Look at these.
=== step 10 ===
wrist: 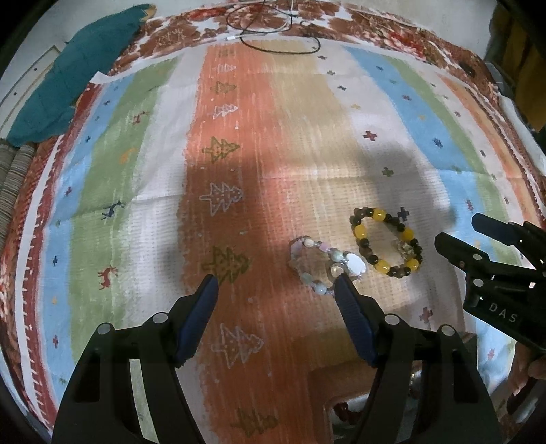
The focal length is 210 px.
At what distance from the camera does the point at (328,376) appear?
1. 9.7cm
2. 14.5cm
2.
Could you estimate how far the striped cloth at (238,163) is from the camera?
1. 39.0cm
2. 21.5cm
2.
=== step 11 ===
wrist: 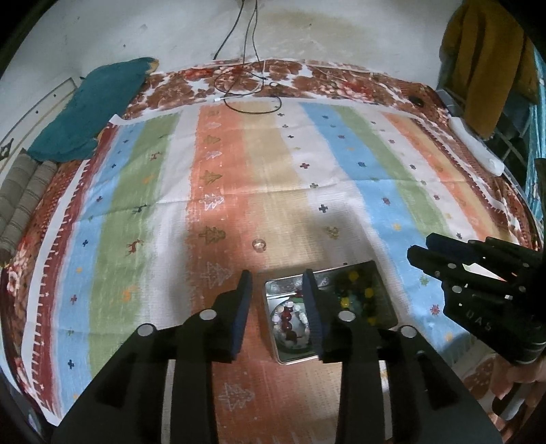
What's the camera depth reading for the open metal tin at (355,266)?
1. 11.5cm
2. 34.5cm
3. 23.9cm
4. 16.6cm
3.
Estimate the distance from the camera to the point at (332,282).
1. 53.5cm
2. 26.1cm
2.
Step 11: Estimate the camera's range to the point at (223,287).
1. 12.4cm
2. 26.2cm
2.
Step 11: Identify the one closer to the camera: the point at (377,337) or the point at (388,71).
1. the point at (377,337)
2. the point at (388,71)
1.
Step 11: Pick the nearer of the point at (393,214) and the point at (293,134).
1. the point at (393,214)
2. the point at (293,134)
1.
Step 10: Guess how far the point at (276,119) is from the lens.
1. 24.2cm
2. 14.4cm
1.
